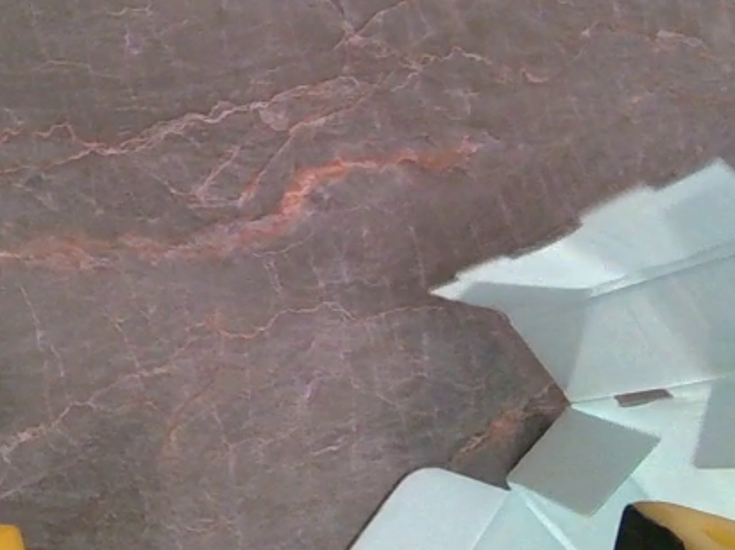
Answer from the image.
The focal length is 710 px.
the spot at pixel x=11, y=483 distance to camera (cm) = 17
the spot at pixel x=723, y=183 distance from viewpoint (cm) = 17
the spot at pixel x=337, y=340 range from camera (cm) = 23
